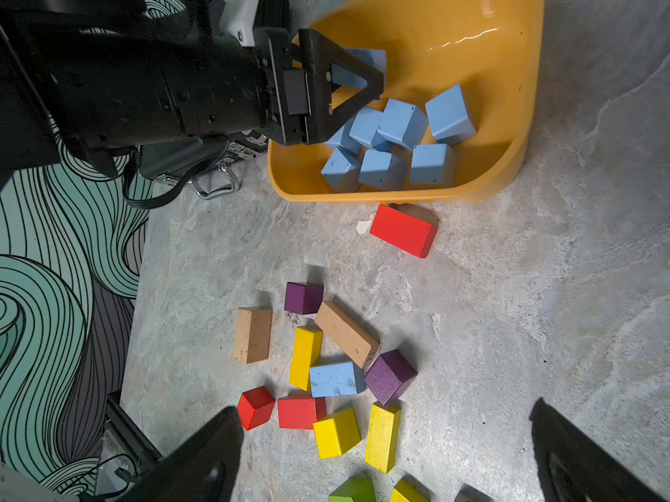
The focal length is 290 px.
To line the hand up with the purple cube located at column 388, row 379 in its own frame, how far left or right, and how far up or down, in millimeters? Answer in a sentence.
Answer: Aligning the claw with the purple cube located at column 388, row 379 in the tool frame takes 6 millimeters right and 108 millimeters down.
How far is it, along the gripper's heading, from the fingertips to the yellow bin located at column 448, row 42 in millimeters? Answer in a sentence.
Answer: The fingertips would draw level with the yellow bin located at column 448, row 42 after a forward move of 264 millimeters.
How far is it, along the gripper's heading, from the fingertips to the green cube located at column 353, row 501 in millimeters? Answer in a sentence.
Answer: The fingertips would draw level with the green cube located at column 353, row 501 after a forward move of 76 millimeters.
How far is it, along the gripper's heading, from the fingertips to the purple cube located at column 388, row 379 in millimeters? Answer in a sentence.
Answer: The fingertips would draw level with the purple cube located at column 388, row 379 after a forward move of 114 millimeters.
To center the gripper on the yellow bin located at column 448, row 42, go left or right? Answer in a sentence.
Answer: Measured against the claw, the yellow bin located at column 448, row 42 lies right.
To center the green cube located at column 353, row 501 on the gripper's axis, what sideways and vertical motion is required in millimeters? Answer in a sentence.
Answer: Relative to where the gripper currently aims, the green cube located at column 353, row 501 lies 24 millimeters left and 206 millimeters down.
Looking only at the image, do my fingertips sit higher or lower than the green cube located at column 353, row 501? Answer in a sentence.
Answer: In the image, the fingertips appear higher than the green cube located at column 353, row 501.
